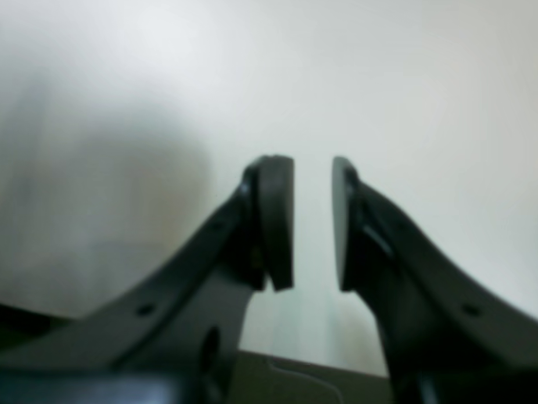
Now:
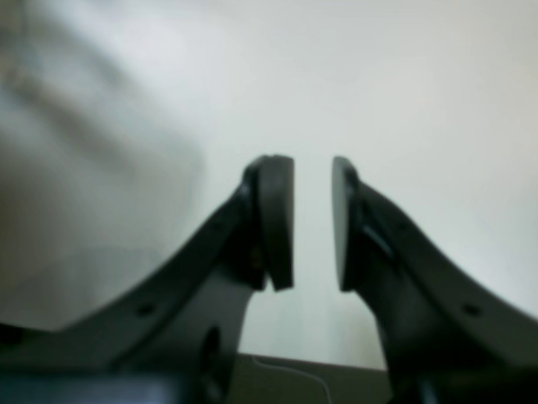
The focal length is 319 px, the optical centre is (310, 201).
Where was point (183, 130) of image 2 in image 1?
[239, 140]
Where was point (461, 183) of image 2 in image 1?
[508, 200]
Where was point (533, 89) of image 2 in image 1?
out of view
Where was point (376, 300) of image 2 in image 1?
on the gripper
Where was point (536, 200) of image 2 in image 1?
out of view
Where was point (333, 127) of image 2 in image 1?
[383, 141]
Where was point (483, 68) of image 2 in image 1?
[533, 86]
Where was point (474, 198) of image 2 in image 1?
[521, 216]
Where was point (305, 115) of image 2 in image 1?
[356, 128]
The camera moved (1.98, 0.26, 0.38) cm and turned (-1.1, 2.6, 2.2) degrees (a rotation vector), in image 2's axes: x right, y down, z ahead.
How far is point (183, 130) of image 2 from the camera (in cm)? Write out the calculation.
In image 1: (239, 140)
Lens distortion: small
With the camera's turn undone = (239, 140) rotated by (1.1, -2.6, -2.2) degrees = (221, 136)
Parallax in x = 221 − 183 = 38 px
Pixels from centre = 221 − 310 = -89 px
Depth = (focal length × move right − pixels from centre × move ahead) / parallax = (319 × 1.98 − (-89) × 0.38) / 38 = (631.62 − (-33.82)) / 38 = 665.44 / 38 = 17.5 cm
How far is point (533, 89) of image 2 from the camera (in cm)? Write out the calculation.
In image 1: out of view, so can't triangulate
Estimated depth ≈ 21.5 cm
